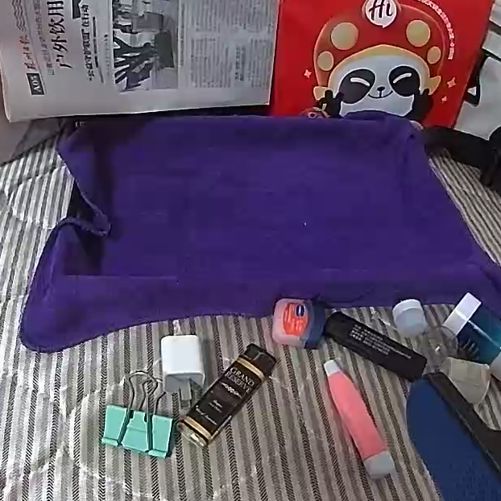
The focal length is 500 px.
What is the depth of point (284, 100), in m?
0.488
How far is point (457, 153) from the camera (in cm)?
50.7
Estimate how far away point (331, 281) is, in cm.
33.6
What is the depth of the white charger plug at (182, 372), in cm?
32.5
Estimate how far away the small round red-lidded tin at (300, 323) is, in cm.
34.6
